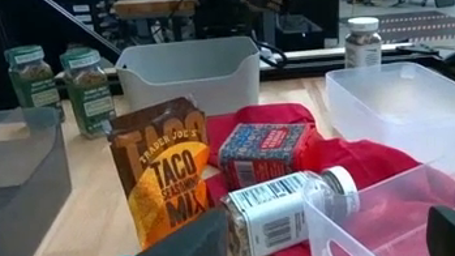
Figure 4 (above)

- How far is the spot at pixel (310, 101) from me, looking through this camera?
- About 0.633 m.
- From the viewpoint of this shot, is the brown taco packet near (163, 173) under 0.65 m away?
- Yes.
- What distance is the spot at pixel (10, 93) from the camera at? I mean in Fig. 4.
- About 0.768 m.
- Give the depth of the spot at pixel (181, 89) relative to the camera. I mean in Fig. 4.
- About 0.590 m.
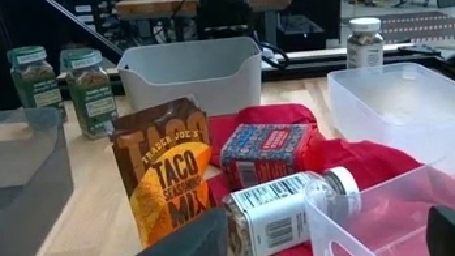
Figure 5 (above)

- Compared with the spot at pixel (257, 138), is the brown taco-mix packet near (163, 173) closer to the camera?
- Yes.
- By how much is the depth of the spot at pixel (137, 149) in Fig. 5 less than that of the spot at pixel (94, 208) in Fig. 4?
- 0.140 m.
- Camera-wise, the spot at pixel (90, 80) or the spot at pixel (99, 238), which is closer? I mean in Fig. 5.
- The spot at pixel (99, 238).
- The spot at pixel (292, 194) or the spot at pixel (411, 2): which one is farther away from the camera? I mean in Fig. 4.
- The spot at pixel (411, 2).
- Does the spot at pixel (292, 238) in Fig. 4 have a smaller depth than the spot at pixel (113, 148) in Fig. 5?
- No.
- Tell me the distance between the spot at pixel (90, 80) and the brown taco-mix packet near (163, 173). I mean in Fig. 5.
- About 0.312 m.
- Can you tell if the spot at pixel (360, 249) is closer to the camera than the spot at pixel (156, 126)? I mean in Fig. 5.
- Yes.
